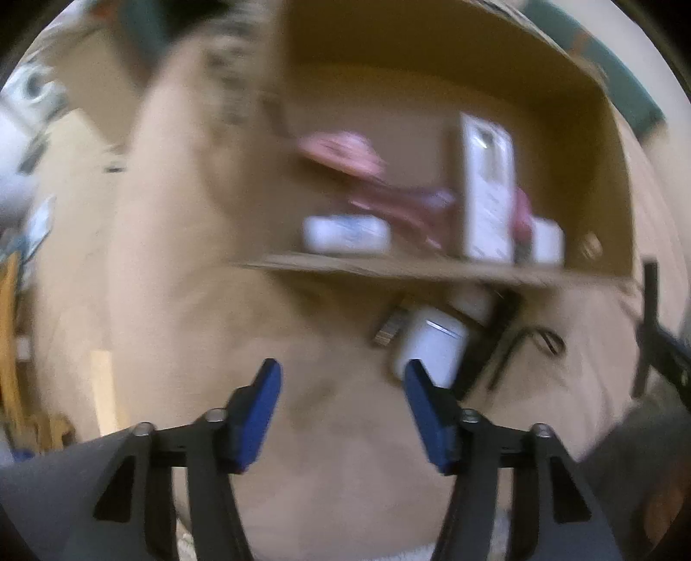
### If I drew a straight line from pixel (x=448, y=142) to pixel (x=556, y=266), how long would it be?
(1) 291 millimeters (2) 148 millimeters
(2)

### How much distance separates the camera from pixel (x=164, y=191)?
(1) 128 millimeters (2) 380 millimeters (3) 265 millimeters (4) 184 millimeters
(4)

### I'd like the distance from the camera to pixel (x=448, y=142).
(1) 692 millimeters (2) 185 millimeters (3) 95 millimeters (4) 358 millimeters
(2)

